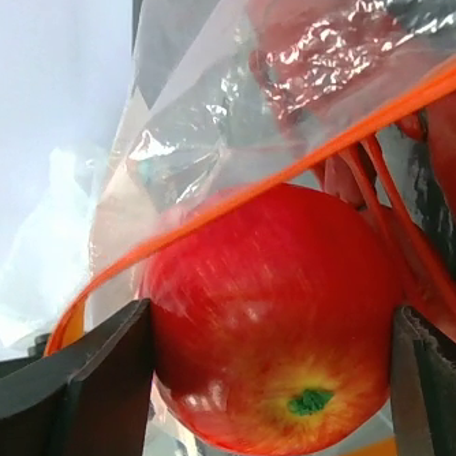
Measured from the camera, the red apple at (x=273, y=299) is 12.2 centimetres away.
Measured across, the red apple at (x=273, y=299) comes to 6.7 centimetres.
